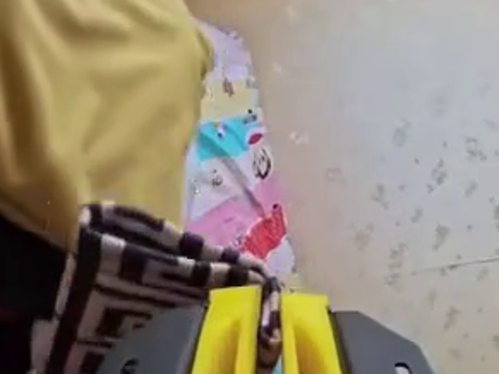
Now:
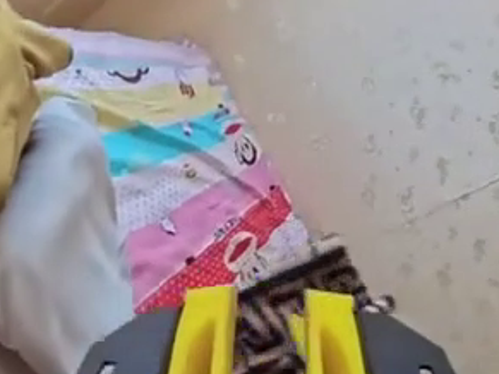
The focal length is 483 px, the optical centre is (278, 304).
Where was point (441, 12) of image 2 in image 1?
[488, 90]
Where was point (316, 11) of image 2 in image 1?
[370, 47]
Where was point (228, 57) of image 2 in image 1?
[268, 63]
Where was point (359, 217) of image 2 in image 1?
[346, 258]
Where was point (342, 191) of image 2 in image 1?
[339, 226]
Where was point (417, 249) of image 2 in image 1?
[393, 301]
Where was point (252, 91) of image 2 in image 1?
[282, 105]
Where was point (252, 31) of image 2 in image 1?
[302, 46]
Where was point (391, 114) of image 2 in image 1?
[410, 169]
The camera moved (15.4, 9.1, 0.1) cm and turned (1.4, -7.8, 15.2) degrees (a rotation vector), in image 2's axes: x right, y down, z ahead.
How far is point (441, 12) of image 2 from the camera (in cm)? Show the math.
Match in image 1: (488, 90)
Lens distortion: too large to triangulate
Depth ≈ 140.6 cm
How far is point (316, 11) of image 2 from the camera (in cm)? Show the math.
Match in image 1: (370, 47)
Lens distortion: too large to triangulate
Depth ≈ 151.7 cm
